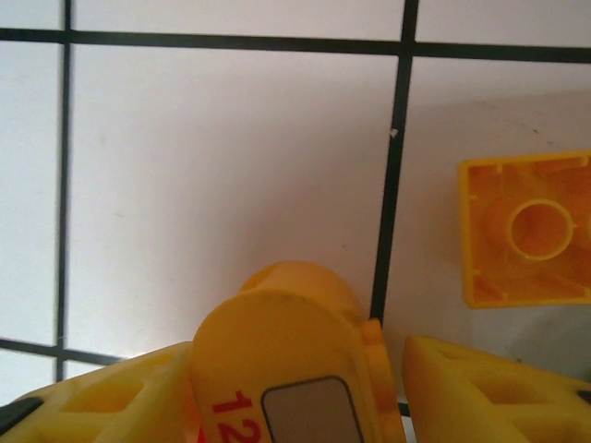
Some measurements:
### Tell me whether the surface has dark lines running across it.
Yes, it does.

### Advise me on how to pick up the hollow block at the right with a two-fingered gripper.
Grip it gently by two opposite outer walls, keeping the fingers level with its sides.

### Is the camera more than 6 cm away from the point at column 226, row 99? Return a boolean.
True

### From this vantage point, how far off is the upturned yellow brick at column 526, row 231? Answer in a sentence.
The depth of the upturned yellow brick at column 526, row 231 is 8.1 cm.

### depth of the point at column 47, row 393
Answer in a sentence.
In camera coordinates, the point at column 47, row 393 has a depth of 6.5 cm.

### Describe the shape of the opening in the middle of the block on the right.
It is round, like the end of a tube.

### So how far is the upturned yellow brick at column 526, row 231 from the point at column 47, row 393? Reply in plain English.
Straight-line distance, the upturned yellow brick at column 526, row 231 to the point at column 47, row 393: 10.2 cm.

